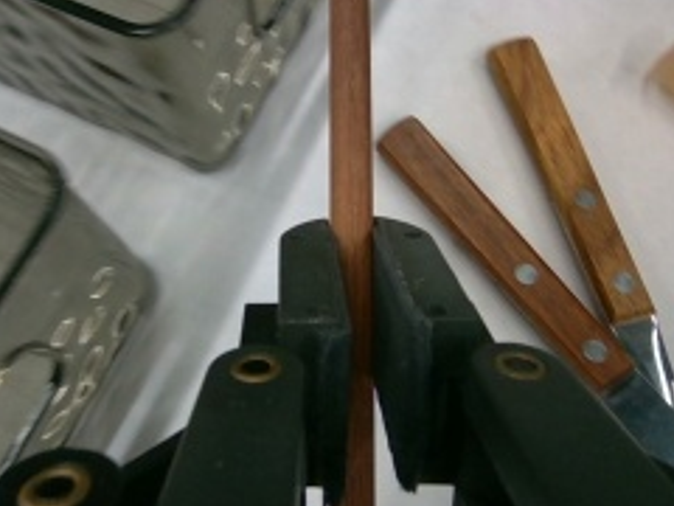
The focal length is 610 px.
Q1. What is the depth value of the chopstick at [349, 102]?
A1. Roughly 0.091 metres from the viewpoint.

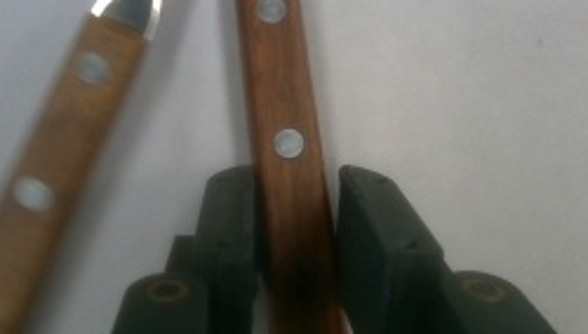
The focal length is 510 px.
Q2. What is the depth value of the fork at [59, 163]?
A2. Roughly 0.104 metres from the viewpoint.

